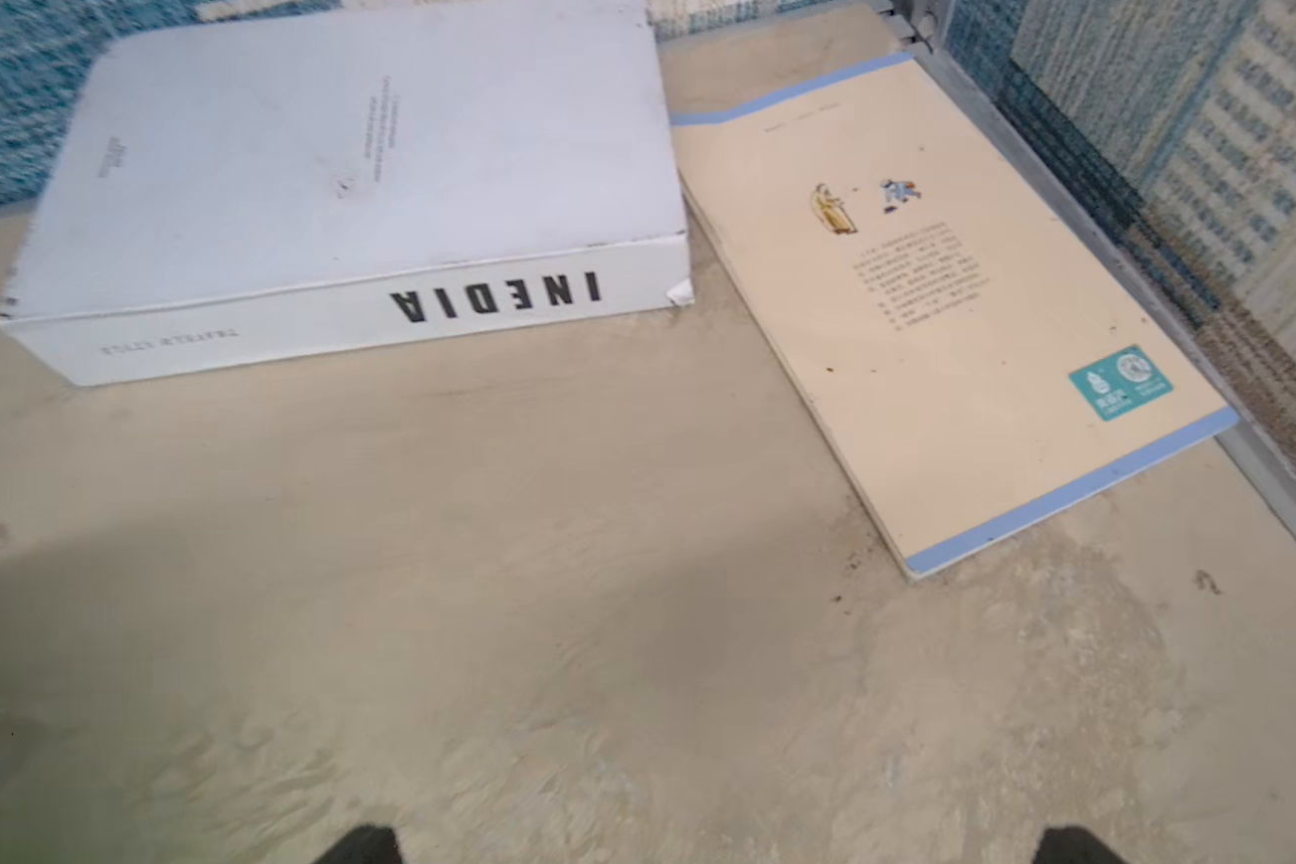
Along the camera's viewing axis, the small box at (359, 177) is 11.7 in out.
